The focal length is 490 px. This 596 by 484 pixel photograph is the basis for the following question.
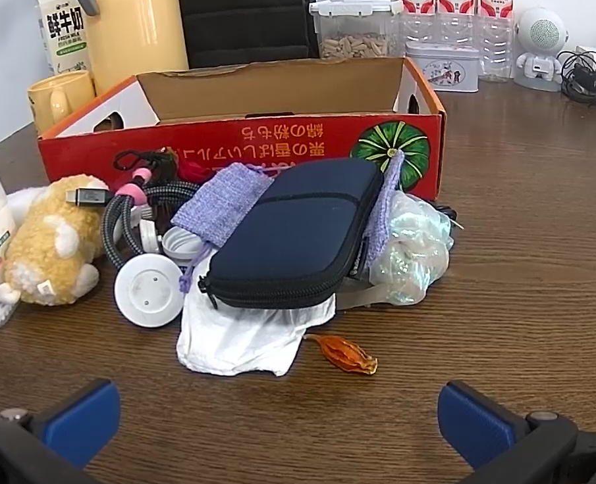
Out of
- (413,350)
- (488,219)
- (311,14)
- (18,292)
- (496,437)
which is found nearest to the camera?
(496,437)

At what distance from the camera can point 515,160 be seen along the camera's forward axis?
435 mm

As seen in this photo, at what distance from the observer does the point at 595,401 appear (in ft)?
0.637

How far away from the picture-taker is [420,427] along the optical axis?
197 millimetres

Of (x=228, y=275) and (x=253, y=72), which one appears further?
(x=253, y=72)

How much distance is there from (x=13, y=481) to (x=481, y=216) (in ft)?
1.116

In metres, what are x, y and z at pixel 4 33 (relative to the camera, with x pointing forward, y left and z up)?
(0.847, 0.621, 0.460)

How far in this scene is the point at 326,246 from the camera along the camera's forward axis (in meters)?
0.228

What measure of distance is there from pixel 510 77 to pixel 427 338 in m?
0.638

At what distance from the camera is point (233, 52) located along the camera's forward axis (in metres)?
0.705

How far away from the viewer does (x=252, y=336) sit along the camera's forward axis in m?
0.239

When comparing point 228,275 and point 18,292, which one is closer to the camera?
point 228,275

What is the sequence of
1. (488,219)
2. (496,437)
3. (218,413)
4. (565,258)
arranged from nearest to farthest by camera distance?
(496,437), (218,413), (565,258), (488,219)

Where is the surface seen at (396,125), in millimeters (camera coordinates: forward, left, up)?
(335, -69, 83)

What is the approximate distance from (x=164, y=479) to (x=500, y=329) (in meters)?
0.183

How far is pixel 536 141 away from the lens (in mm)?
480

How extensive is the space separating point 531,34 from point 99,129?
2.051 ft

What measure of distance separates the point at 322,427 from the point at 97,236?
18.9cm

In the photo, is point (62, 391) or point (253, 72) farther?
point (253, 72)

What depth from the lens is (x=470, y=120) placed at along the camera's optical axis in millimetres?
540

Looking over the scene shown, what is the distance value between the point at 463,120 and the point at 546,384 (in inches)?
15.79

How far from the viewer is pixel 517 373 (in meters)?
0.217

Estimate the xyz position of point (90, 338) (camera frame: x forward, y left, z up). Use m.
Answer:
(0.259, 0.119, -0.054)
